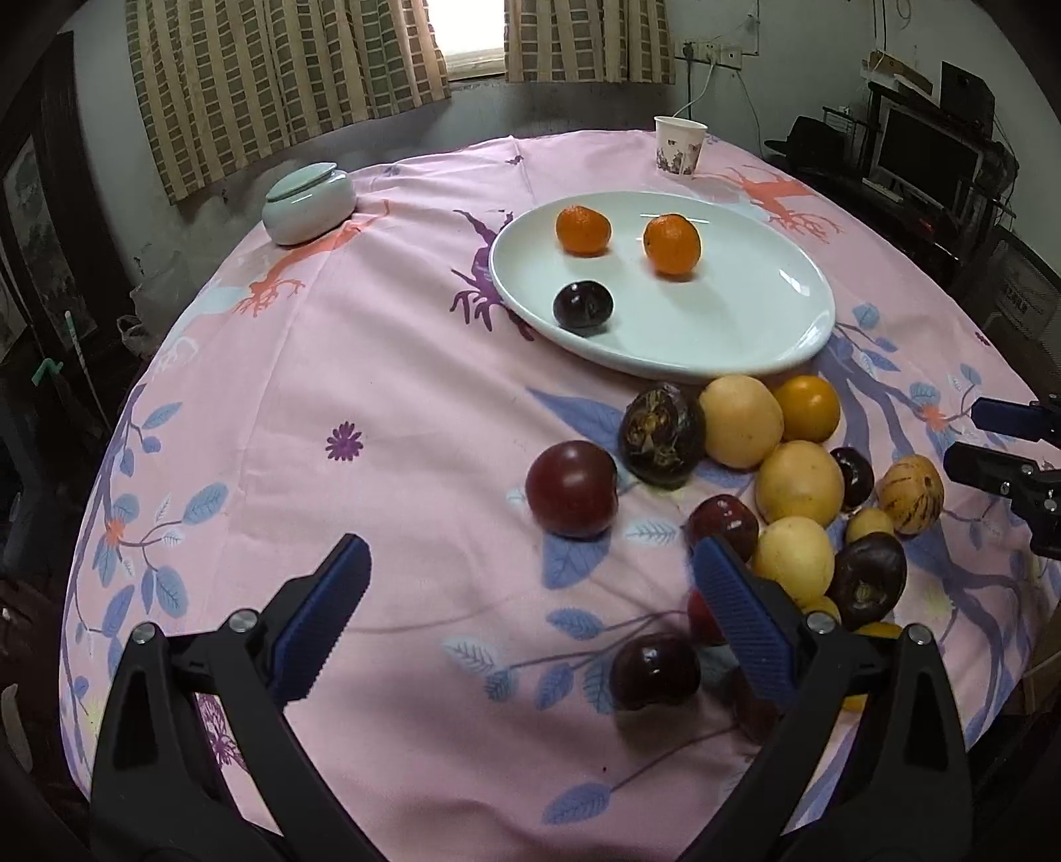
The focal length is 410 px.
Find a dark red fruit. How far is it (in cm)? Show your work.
Pixel: (572, 498)
Endpoints: (570, 441), (572, 539)
Size in pixels = sqrt((572 - 570)^2 + (539 - 441)^2) = 98 px
True size: about 4.0 cm
Distance from the camera = focal length * true size / size in pixels = 410 * 4.0 / 98 = 16.7 cm
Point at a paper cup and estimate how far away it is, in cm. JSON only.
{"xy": [680, 138], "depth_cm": 40.1}
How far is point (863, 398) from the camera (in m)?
0.200
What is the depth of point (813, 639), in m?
0.058
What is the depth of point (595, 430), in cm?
20.7
